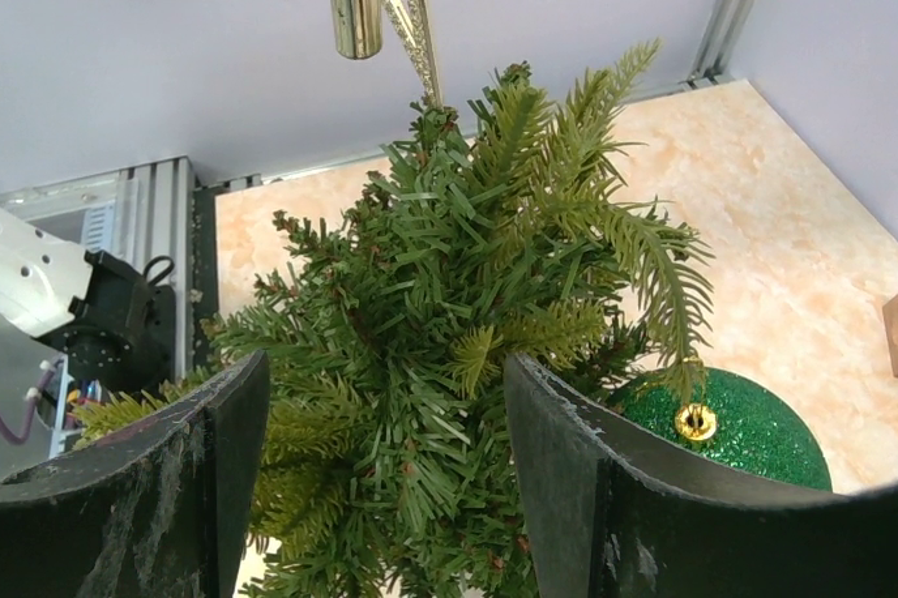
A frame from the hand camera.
Taken left-right from the claw, the green glitter ball is located 115 mm to the right.
